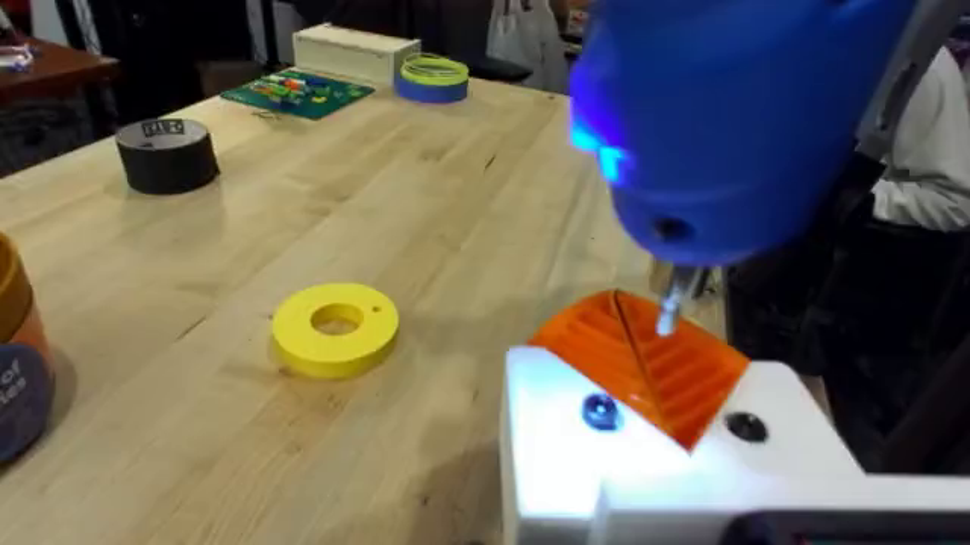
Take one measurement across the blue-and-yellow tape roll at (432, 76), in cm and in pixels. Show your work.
Real size ≈ 11.1 cm
Edges: (397, 74), (468, 84)
Apparent size = sqrt((468 - 397)^2 + (84 - 74)^2) = 72 px
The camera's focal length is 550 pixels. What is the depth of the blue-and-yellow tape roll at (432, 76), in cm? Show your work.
Depth = focal length * real size / apparent size = 550 * 11.1 / 72 = 84.8 cm
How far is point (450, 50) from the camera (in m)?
1.494
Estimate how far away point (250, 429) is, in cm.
33.7
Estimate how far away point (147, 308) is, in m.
0.417
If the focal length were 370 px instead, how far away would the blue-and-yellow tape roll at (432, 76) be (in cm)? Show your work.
Depth = focal length * real size / apparent size = 370 * 11.1 / 72 = 57.0 cm
